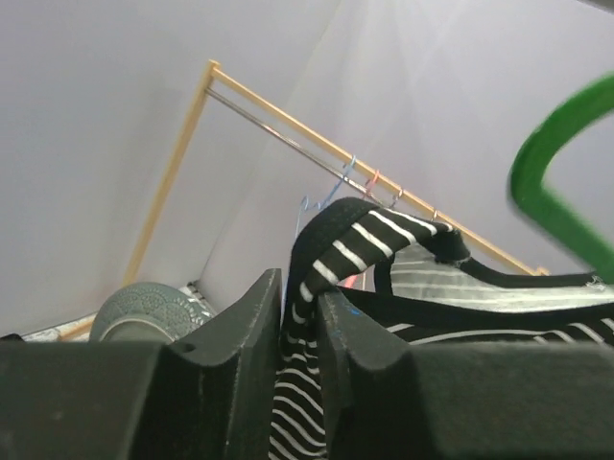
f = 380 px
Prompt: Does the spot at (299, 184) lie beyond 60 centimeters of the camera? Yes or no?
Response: yes

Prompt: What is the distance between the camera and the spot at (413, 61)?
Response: 71.5 centimeters

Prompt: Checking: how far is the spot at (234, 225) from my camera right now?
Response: 102.7 centimeters

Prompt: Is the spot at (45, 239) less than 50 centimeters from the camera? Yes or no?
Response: no

